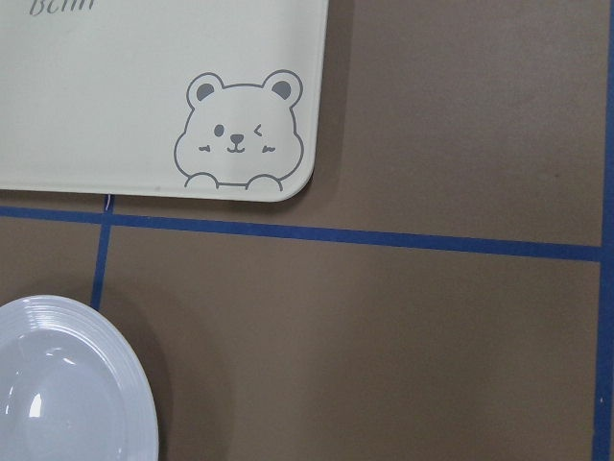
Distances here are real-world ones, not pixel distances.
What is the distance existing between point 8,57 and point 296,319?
0.402 m

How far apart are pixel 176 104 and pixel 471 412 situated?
33.9 centimetres

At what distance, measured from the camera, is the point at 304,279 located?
34.3cm

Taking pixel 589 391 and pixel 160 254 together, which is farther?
pixel 160 254

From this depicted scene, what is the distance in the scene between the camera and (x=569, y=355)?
0.290 metres

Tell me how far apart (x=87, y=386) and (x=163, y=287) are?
0.102m

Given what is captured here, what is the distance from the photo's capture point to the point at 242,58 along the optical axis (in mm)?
378

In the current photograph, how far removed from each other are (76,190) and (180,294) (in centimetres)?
13.8

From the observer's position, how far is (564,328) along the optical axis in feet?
0.959

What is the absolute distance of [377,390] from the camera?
0.320 meters

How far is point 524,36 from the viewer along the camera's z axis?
320 millimetres

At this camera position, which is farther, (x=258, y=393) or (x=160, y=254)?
(x=160, y=254)

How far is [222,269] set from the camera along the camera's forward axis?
36.3 cm

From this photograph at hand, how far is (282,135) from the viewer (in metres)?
0.360

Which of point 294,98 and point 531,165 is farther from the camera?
point 294,98

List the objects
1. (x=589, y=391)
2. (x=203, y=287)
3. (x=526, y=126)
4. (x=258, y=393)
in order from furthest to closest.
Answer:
1. (x=203, y=287)
2. (x=258, y=393)
3. (x=526, y=126)
4. (x=589, y=391)

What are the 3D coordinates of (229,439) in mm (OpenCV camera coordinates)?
(-61, 163, 344)

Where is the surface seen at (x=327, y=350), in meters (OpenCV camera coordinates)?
(0.015, 0.091, 0.332)

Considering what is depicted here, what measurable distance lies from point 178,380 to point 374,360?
0.161 metres

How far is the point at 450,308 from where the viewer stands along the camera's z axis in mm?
313

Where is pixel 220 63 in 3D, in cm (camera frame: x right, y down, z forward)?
(-7.6, -14.3, 38.3)

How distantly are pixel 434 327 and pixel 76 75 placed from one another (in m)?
0.396

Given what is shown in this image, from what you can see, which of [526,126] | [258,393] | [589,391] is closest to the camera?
[589,391]
